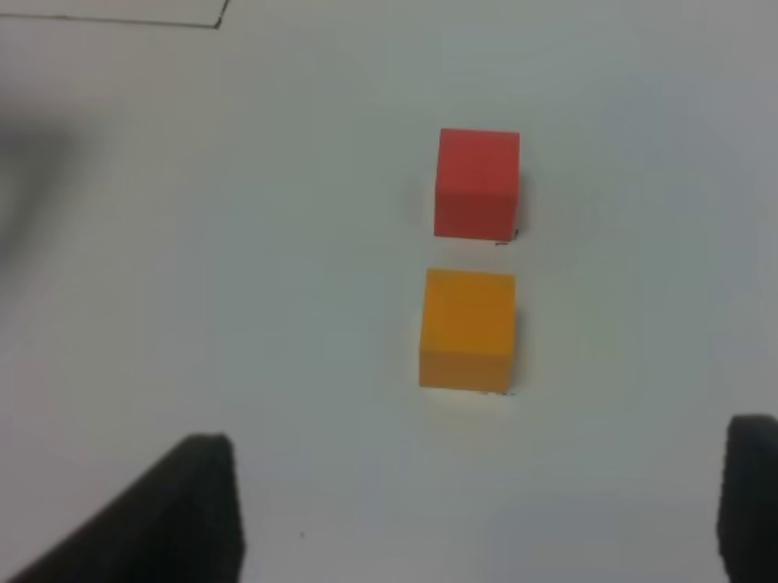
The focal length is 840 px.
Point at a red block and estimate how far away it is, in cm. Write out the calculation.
Position in the image: (477, 171)
Edges: (475, 238), (480, 130)
Size in pixels = sqrt((480 - 475)**2 + (238 - 130)**2) = 108 px
Real size ~ 5.5 cm
Depth = focal length * real size / size in pixels = 840 * 5.5 / 108 = 42.8 cm
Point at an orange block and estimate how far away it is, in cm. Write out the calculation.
Position in the image: (467, 330)
Edges: (464, 388), (473, 272)
Size in pixels = sqrt((473 - 464)**2 + (388 - 272)**2) = 116 px
Real size ~ 5.4 cm
Depth = focal length * real size / size in pixels = 840 * 5.4 / 116 = 39.1 cm
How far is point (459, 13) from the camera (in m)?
0.540
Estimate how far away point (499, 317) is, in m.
0.369
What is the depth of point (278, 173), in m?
0.462
